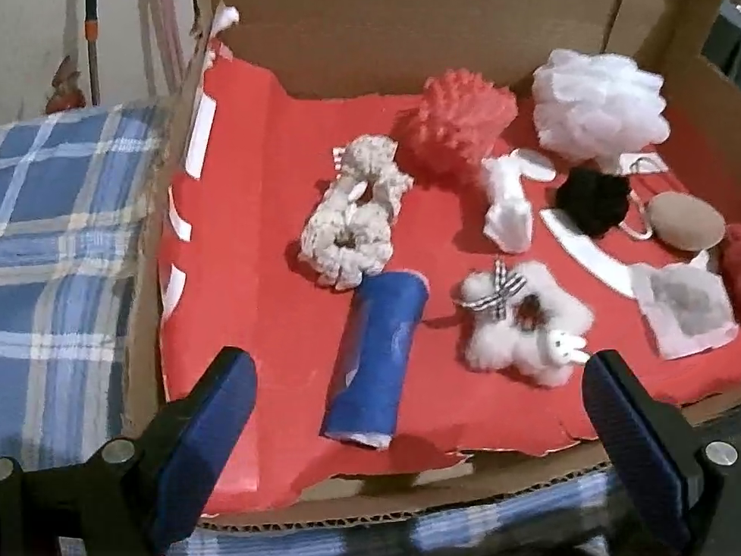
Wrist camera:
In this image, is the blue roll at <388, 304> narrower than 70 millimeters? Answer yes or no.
Yes.
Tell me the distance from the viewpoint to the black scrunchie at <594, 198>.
Approximately 24.5 centimeters.
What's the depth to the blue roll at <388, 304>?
Approximately 18.8 centimeters.
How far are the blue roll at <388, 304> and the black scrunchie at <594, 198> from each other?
Approximately 13.2 centimeters.
